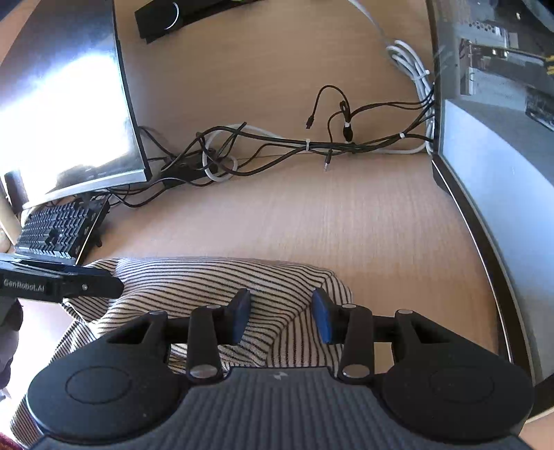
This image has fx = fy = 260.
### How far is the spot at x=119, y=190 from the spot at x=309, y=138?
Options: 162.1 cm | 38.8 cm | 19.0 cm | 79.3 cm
38.8 cm

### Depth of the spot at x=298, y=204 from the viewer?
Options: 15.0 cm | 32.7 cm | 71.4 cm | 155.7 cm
32.7 cm

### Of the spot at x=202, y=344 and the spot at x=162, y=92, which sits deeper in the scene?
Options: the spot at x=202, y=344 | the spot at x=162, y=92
the spot at x=162, y=92

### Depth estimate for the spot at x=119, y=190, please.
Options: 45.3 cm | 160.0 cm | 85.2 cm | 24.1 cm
45.3 cm

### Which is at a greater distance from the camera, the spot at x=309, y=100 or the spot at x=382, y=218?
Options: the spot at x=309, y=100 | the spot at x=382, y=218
the spot at x=309, y=100

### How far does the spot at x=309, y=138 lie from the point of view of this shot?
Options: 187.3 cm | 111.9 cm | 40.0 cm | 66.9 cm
40.0 cm

